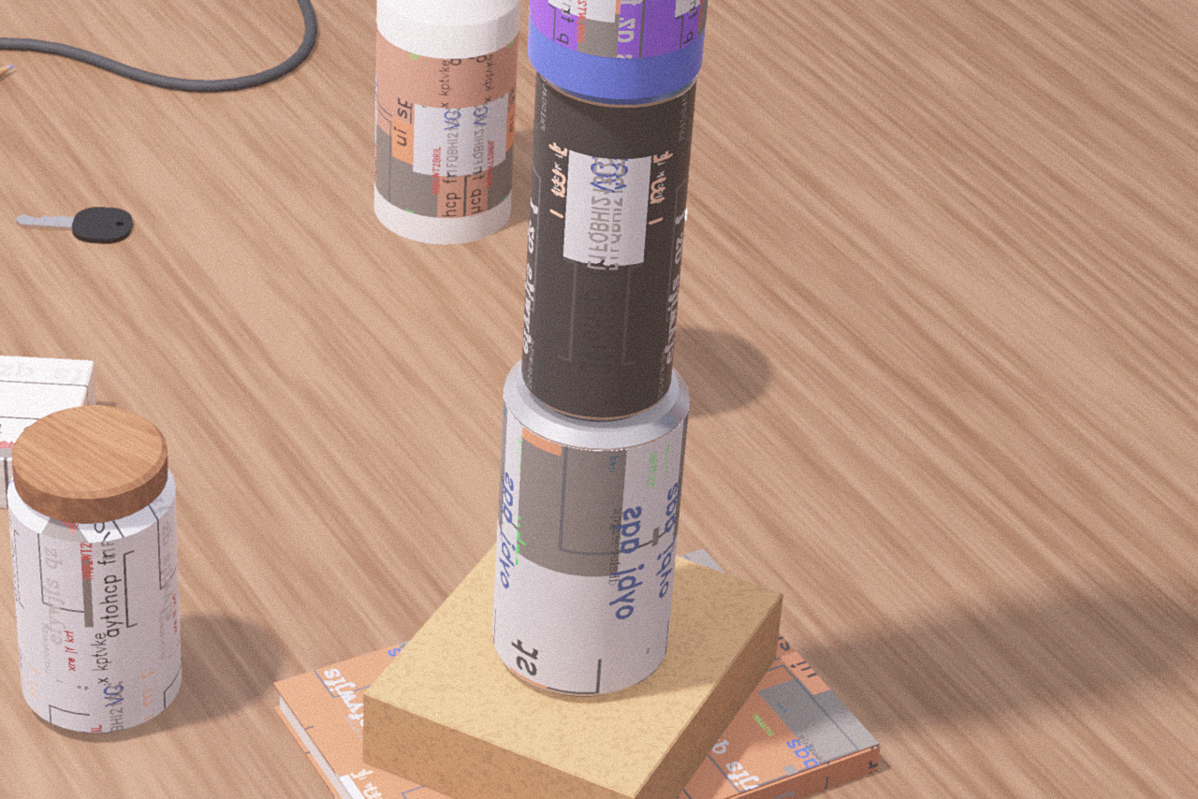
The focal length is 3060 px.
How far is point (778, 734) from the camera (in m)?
1.17
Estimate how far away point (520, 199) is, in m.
1.50
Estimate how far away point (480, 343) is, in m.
1.40
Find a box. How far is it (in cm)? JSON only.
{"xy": [559, 741], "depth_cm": 111.2}
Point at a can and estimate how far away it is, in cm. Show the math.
Pixel: (605, 249)
Edges: (528, 242), (681, 250)
Size in the image = √((681 − 528)² + (250 − 242)²) = 153 px
Real size ≈ 5.2 cm
Distance = focal length × real size / size in the image = 3060 × 5.2 / 153 = 104.0 cm
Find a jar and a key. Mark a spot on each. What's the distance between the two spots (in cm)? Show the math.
Jar: pixel (95, 569), depth ≈ 111.8 cm
Key: pixel (87, 225), depth ≈ 145.5 cm
Offset in the image plane ≈ 15.7 cm
Depth offset = 145.5 − 111.8 = 33.7 cm
Distance = √(offset in the image plane² + depth offset²) = √(15.7² + 33.7²) = 37.2 cm
